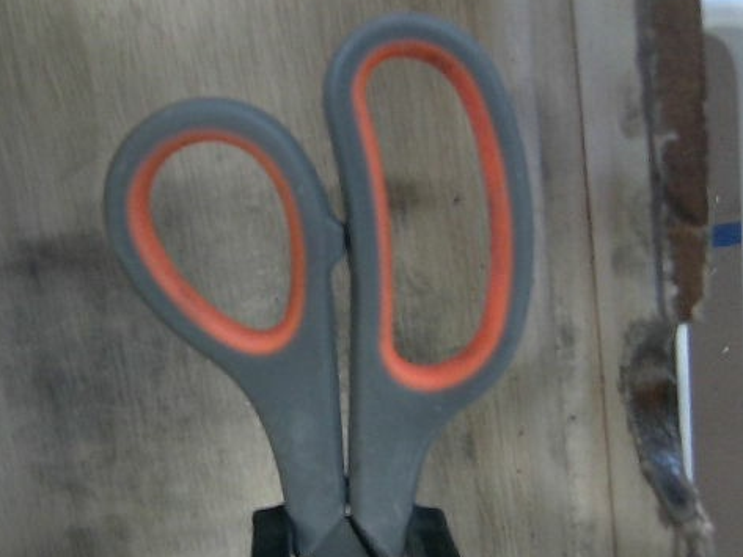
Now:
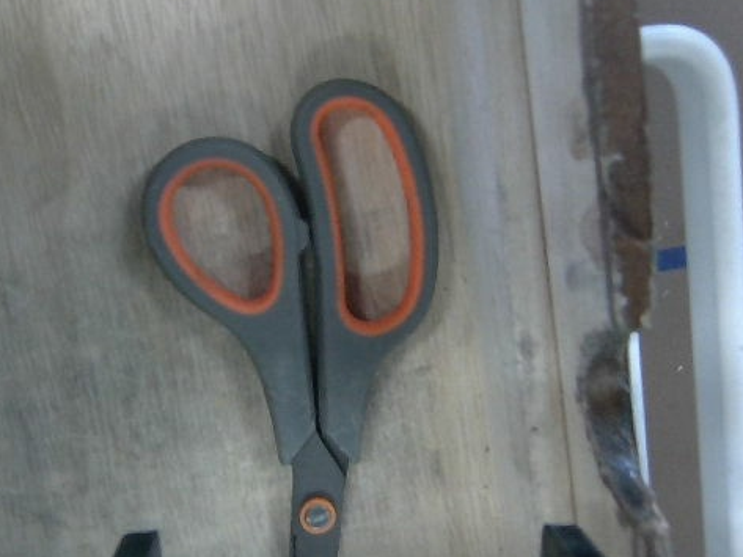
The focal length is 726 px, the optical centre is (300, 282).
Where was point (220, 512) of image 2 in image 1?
[248, 488]
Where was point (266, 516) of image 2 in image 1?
hidden
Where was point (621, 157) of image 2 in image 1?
moved
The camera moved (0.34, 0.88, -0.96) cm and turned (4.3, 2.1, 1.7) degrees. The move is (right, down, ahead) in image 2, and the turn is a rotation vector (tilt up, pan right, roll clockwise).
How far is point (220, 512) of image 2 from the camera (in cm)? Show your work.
Match in image 1: (248, 488)
Lens distortion: small
With the camera's turn undone = (248, 488) rotated by (-4.3, -2.1, -1.7) degrees = (227, 551)
Disparity in y = 551 - 512 = 39 px
Pixels from centre = 551 - 282 = 269 px
Depth = (focal length × move down - pixels from centre × move ahead) / disparity = (726 × 0.88 - 269 × (-0.96)) / 39 = (638.88 - (-258.24)) / 39 = 897.12 / 39 = 23.0 cm
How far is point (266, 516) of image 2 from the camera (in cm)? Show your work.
Match in image 1: hidden, so can't triangulate
Estimated depth ≈ 23.4 cm
